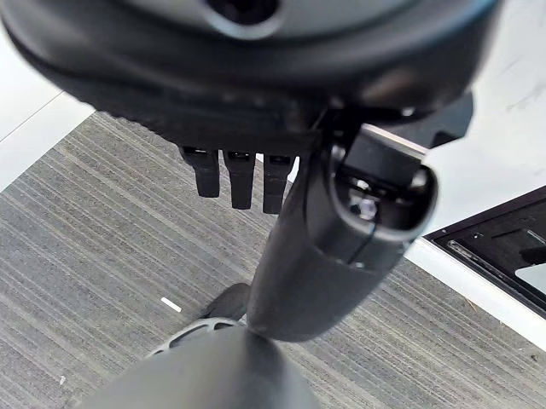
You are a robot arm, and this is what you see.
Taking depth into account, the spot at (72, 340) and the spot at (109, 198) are 296mm apart.
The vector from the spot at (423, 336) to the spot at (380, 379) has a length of 143mm.
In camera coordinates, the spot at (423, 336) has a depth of 601mm.
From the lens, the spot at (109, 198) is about 586mm away.
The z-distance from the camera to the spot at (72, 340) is 508mm.
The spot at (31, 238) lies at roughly 537mm from the camera.
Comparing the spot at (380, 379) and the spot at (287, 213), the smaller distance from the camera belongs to the spot at (287, 213).
